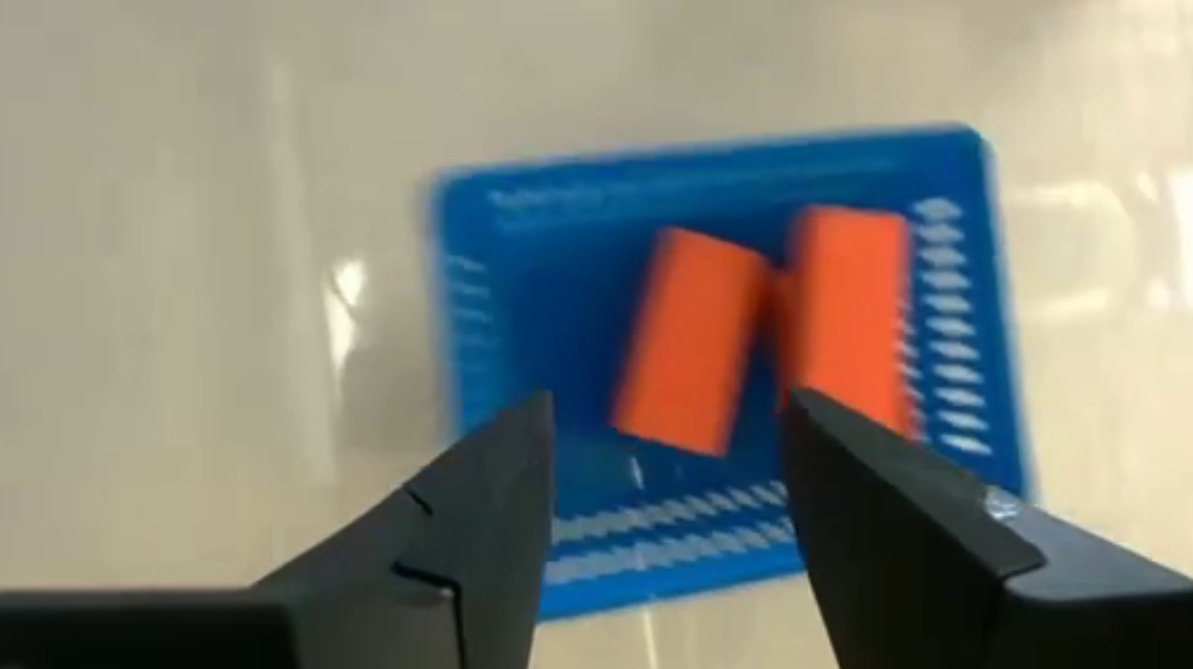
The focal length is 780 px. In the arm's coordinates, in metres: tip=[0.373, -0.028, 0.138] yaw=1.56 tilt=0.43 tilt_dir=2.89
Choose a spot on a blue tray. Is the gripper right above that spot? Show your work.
Blue tray: at (486, 354)
Going straight down, the gripper lands at: (597, 381)
Error right in the picture ≈ -0.033 m
Error up in the picture ≈ 0.010 m
Picture right, in the arm's axes = (cos(yaw), sin(yaw)) = (cos(1.56), sin(1.56)) = (0.011, 1.000)
Picture up, in the arm's axes = (-sin(yaw), cos(yaw)) = (-1.000, 0.011)
Move = error right × picture right + error up × picture up = -0.033 × (0.011, 1.000) + 0.010 × (-1.000, 0.011) = (-0.010, -0.033) m
Goal = tip + move = (0.373, -0.028) + (-0.010, -0.033) = (0.363, -0.061) m
Length of the move = √((-0.010)² + (-0.033)²) = 0.034 m
Lined up (within 0.02 m)? 0.034 ≥ 0.02, so no
